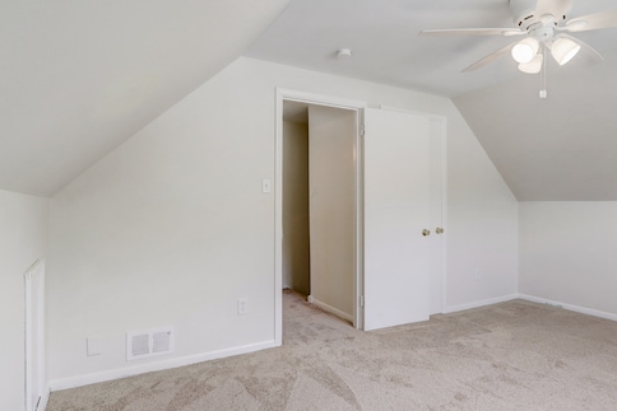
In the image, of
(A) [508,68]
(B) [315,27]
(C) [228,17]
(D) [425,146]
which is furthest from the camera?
(D) [425,146]

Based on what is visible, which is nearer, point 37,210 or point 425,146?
point 37,210

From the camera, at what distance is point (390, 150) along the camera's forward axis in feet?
11.4

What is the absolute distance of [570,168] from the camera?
3612 millimetres

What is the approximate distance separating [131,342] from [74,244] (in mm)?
730

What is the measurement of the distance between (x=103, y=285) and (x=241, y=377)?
3.46ft

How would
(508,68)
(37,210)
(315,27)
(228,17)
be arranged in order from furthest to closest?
(508,68), (315,27), (37,210), (228,17)

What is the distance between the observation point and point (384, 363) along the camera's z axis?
2.64 meters

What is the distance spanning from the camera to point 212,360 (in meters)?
2.75

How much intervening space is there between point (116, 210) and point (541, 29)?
8.80 feet

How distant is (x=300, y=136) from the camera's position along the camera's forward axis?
16.9 feet

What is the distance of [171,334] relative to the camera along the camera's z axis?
267cm

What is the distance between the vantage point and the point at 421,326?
136 inches

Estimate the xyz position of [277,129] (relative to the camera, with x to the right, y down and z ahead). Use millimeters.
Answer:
(-242, -616, 3026)

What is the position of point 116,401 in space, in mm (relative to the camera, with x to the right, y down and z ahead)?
(-1077, 1108, 2236)

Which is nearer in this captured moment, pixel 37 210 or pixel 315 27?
pixel 37 210

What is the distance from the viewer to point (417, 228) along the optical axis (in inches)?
142

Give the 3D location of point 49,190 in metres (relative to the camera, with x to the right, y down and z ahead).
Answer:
(-1.36, -0.08, 2.09)

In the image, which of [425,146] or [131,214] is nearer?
[131,214]

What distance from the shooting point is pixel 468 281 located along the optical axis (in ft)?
13.4

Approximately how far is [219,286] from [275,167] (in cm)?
100

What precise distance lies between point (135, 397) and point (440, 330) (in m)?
2.43

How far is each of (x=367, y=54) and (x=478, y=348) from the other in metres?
2.44
